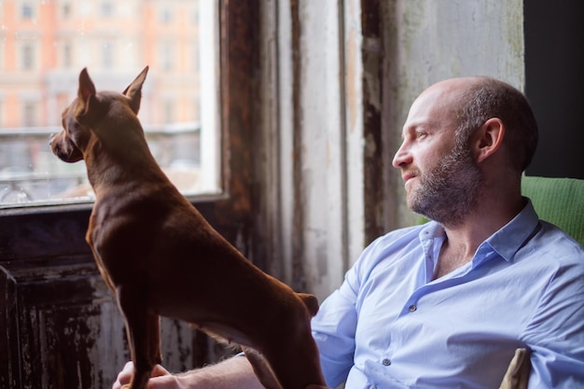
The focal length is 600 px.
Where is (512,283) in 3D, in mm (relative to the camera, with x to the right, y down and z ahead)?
(404, 162, 1104)

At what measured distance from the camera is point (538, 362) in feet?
3.24

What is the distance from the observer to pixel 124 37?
6.18 feet

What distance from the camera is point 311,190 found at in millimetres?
2008

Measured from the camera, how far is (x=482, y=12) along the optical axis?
1581 mm

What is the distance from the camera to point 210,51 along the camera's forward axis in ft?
6.70

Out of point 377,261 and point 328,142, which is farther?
point 328,142

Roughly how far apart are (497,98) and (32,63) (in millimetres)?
1315

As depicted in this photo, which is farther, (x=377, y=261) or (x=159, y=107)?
(x=159, y=107)

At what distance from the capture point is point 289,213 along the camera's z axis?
2.06 m

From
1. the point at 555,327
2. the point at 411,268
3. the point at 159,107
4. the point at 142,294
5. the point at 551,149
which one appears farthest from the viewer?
the point at 159,107

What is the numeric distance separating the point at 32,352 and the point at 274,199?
2.92 feet

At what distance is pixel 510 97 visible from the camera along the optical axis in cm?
123

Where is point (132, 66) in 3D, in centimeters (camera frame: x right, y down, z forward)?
(-50, -40, 188)

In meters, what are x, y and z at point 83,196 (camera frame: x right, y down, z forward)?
(-0.63, 0.01, 1.82)

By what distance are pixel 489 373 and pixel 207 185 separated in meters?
1.29

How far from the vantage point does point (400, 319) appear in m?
1.19

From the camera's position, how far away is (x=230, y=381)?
110cm

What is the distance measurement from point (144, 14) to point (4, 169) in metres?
0.64

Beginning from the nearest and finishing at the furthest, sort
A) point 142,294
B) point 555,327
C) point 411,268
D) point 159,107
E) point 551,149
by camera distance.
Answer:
point 142,294 < point 555,327 < point 411,268 < point 551,149 < point 159,107

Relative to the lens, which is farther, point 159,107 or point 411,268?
point 159,107

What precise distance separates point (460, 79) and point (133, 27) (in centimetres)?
110

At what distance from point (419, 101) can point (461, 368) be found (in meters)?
0.54
